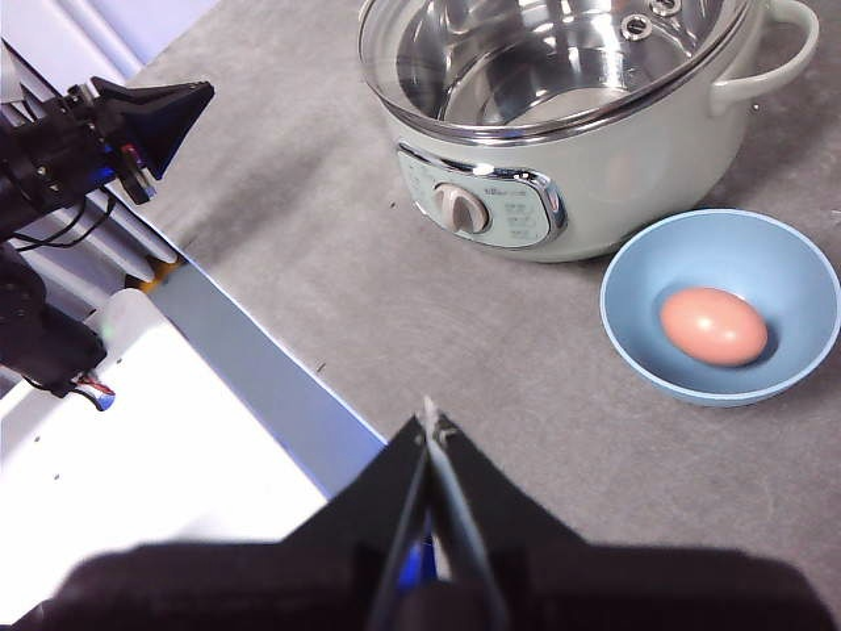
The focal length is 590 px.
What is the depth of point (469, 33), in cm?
44.4
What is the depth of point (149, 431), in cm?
48.3
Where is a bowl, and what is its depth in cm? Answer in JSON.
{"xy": [749, 255], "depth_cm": 35.8}
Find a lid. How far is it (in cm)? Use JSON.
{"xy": [468, 69], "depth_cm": 45.7}
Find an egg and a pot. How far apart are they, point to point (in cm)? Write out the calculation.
Egg: at (704, 321), depth ≈ 34.6 cm
Pot: at (556, 125), depth ≈ 31.1 cm
Gap in the image plane ≈ 13.9 cm
Depth gap = 34.6 − 31.1 = 3.5 cm
Total distance = √(gap in the image plane² + depth gap²) = √(13.9² + 3.5²) = 14.3 cm
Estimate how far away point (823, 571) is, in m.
0.298
